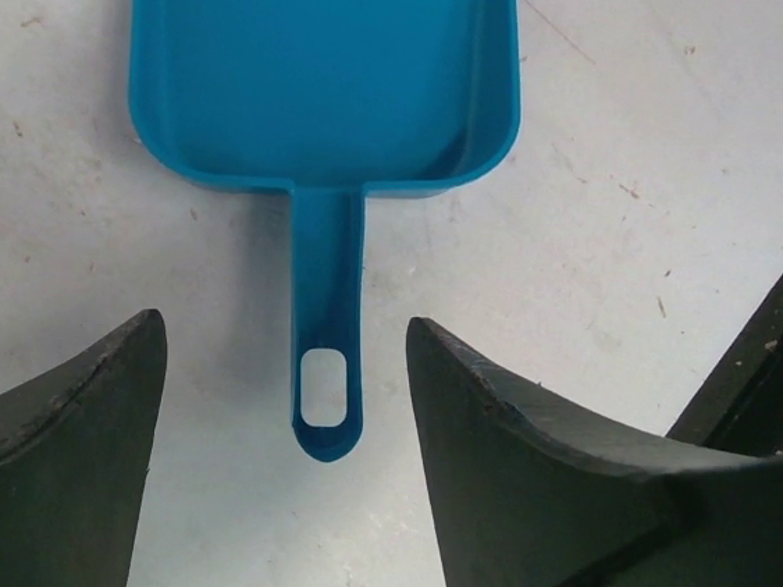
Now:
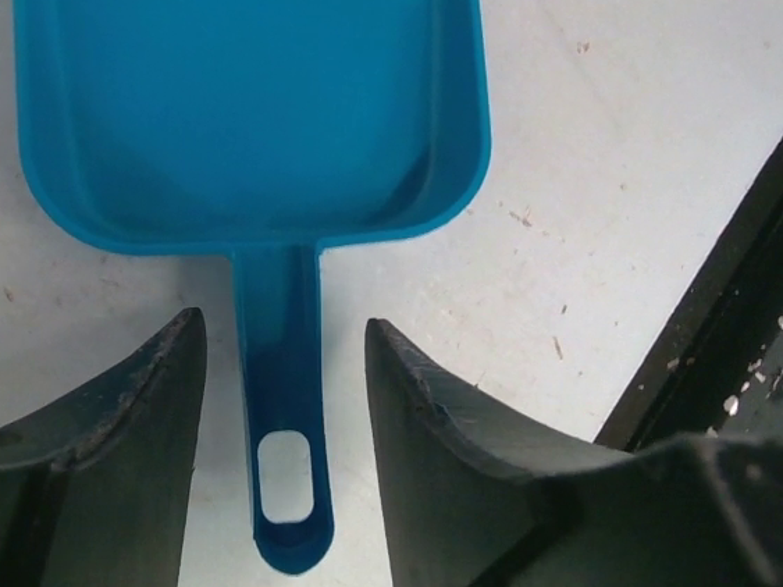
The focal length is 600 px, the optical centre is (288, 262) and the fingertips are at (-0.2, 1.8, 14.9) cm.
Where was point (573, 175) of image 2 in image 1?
[678, 158]
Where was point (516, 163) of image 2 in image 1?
[626, 144]
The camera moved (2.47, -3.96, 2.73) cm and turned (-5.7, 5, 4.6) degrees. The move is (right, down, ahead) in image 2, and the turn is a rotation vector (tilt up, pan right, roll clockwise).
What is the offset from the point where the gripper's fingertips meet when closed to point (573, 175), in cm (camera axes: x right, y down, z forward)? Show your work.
Same point in image 1: (678, 158)
Lens distortion: small
Corrected for the turn = (678, 158) rotated by (5.7, -5, -4.6) degrees = (604, 74)
Parallax in y = 74 - 175 = -101 px
Pixels from centre = 74 - 262 = -188 px
Depth = (focal length · move down - pixels from centre · move ahead) / parallax = (600 · (-3.96) - (-188) · 2.73) / (-101) = (-2376 - (-513.24)) / (-101) = -1862.76 / (-101) = 18.4 cm
Right of the camera = (x - centre x) · depth / focal length = (573 - 288) · 18.4 / 600 = 8.7 cm
Down from the camera = (y - centre y) · depth / focal length = (175 - 262) · 18.4 / 600 = -2.7 cm
Offset = (right, down, depth) - fingertips = (8.7, -2.7, 18.4) - (-0.2, 1.8, 14.9) = (8.9, -4.5, 3.5) cm
Would the fingertips close on that exact spot? no
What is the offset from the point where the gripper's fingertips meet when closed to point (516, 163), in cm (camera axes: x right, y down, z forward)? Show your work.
Same point in image 1: (626, 144)
Lens distortion: small
Corrected for the turn = (626, 144) rotated by (5.7, -5, -4.6) degrees = (555, 63)
Parallax in y = 63 - 163 = -100 px
Pixels from centre = 63 - 262 = -199 px
Depth = (focal length · move down - pixels from centre · move ahead) / parallax = (600 · (-3.96) - (-199) · 2.73) / (-100) = (-2376 - (-543.27)) / (-100) = -1832.73 / (-100) = 18.3 cm
Right of the camera = (x - centre x) · depth / focal length = (516 - 288) · 18.3 / 600 = 7.0 cm
Down from the camera = (y - centre y) · depth / focal length = (163 - 262) · 18.3 / 600 = -3.0 cm
Offset = (right, down, depth) - fingertips = (7.0, -3.0, 18.3) - (-0.2, 1.8, 14.9) = (7.2, -4.8, 3.4) cm
Would the fingertips close on that exact spot? no
